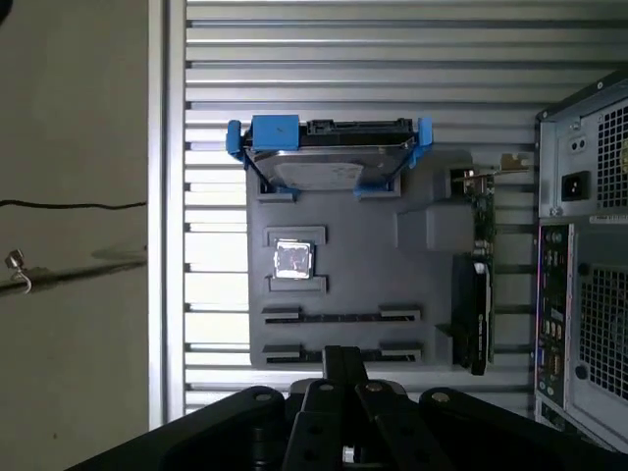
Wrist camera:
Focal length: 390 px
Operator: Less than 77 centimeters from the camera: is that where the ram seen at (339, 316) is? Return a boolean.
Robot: True
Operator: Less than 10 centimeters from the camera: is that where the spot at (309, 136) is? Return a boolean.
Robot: False
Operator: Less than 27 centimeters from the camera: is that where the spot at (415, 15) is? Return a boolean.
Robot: False
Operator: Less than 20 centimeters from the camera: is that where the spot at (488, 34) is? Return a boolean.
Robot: False
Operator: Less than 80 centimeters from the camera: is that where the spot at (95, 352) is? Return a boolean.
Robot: False
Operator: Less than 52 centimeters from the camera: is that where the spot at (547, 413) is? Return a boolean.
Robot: True
